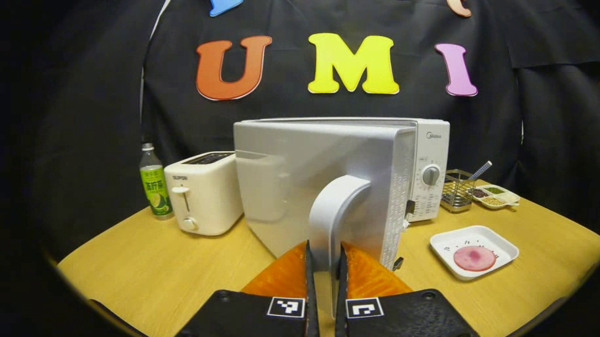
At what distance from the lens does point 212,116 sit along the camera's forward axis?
709mm

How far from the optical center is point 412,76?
0.623m

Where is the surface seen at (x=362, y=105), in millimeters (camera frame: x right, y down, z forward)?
(215, -253, 677)

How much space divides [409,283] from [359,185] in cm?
23.8

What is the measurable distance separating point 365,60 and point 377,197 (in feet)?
2.379

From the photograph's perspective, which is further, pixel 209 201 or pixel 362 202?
pixel 209 201

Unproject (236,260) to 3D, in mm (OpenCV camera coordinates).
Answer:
(-111, 176, 312)

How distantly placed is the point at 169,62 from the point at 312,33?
60.7 centimetres

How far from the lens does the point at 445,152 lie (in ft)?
1.058

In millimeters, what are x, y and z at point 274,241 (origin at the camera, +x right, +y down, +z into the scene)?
(-38, 115, 274)

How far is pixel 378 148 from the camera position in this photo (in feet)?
0.372

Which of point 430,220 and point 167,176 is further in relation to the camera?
point 430,220

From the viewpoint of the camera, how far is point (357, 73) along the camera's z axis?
657 millimetres

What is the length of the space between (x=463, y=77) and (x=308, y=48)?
641 mm

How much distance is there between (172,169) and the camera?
0.347 m

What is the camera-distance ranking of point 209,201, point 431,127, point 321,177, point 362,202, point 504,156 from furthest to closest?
point 504,156 → point 209,201 → point 431,127 → point 321,177 → point 362,202

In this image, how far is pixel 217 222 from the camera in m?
0.380

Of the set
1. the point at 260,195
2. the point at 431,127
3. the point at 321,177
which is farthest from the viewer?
the point at 431,127

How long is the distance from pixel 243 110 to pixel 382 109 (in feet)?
1.639

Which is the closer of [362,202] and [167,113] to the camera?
[362,202]

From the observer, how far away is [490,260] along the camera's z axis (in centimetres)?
19.6

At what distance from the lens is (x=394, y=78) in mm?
641

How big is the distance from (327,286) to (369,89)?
0.716 m
